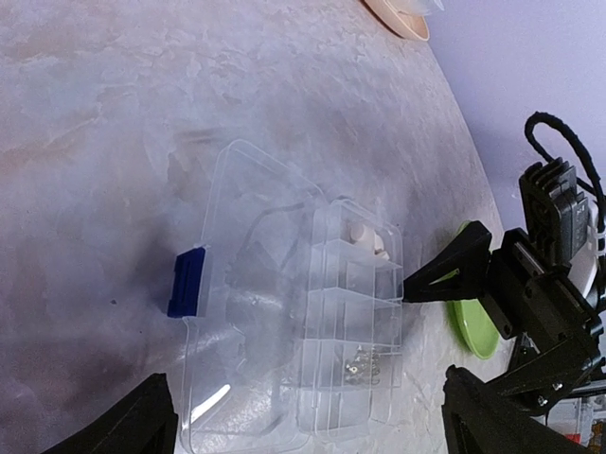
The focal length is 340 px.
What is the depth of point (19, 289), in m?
0.082
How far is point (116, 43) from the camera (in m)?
0.126
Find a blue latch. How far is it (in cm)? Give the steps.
Pixel: (187, 282)
Endpoints: (181, 317), (191, 249)
Apparent span = √((191 - 181)² + (317 - 249)²) = 69 px
Actual span ≈ 2.5 cm
Depth = focal length × actual span / apparent span = 340 × 2.5 / 69 = 12.3 cm
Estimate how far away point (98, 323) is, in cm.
10.0
